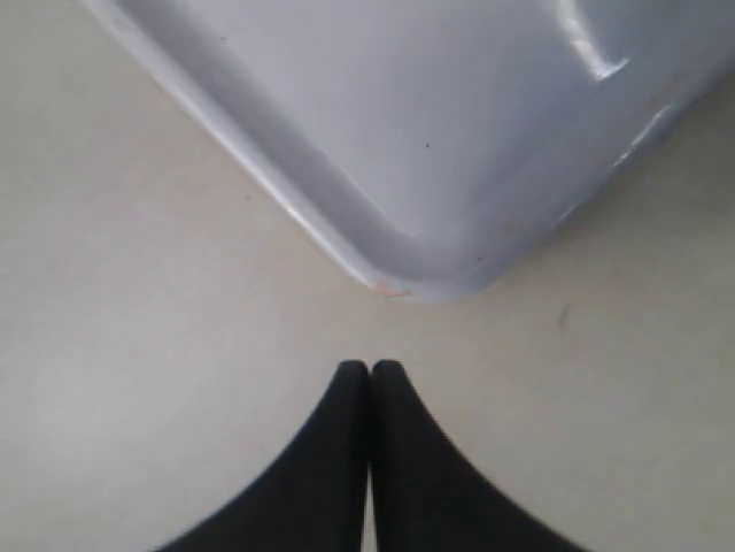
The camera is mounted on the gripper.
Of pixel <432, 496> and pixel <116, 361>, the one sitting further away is pixel <116, 361>.
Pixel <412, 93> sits 0.158 m from the camera.
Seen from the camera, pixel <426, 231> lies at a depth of 0.163 m.
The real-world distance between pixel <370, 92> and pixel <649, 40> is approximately 0.076 m.
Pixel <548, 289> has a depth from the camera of 0.170 m.
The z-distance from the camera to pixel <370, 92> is 0.158 m.
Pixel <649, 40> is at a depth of 0.153 m.
